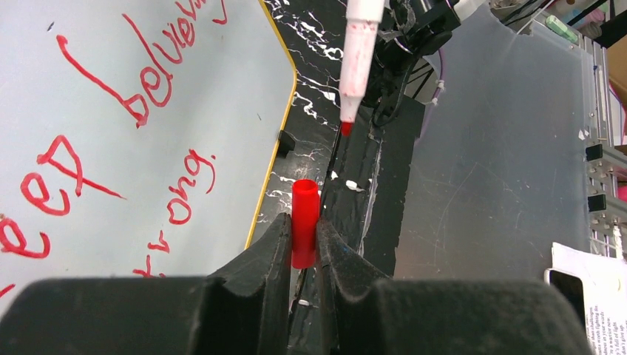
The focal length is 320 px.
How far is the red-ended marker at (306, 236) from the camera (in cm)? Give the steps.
Actual size ~ 4.0 cm
Opposite edges: (306, 180), (306, 268)
Apparent size = 268 - 180 = 88 px
Depth = focal length * actual size / apparent size = 320 * 4.0 / 88 = 14.5 cm
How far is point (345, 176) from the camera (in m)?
0.44
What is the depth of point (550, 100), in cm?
64.1
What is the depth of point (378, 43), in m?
0.48
